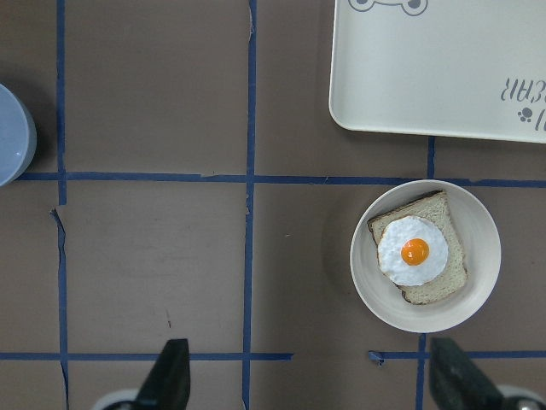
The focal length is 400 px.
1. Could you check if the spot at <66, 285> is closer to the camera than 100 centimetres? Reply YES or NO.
YES
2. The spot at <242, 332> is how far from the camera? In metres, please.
0.530 metres
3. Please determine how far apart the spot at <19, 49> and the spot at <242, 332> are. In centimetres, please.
46.1 centimetres
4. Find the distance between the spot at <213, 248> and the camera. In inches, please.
20.5 inches
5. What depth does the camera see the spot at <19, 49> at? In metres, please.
0.494 metres
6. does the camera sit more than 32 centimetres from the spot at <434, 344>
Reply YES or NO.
NO
